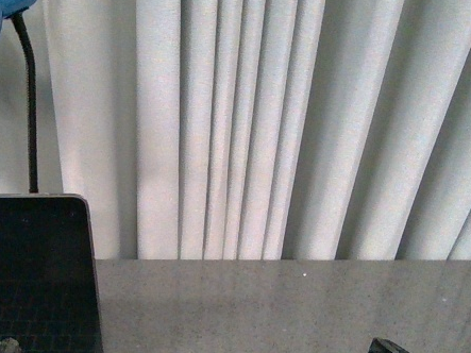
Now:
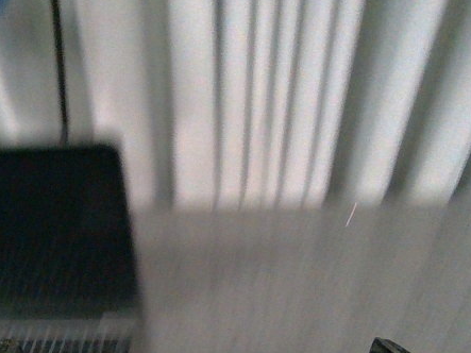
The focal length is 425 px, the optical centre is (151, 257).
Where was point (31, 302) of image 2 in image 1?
out of view
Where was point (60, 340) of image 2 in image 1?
out of view
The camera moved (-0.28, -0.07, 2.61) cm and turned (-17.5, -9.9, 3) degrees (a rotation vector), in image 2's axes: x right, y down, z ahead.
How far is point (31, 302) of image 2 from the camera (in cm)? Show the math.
Match in image 1: out of view, so can't triangulate
Depth by eye ~ 41.1 cm
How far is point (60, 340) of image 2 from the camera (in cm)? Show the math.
Match in image 1: out of view, so can't triangulate
Depth by eye ~ 38.0 cm
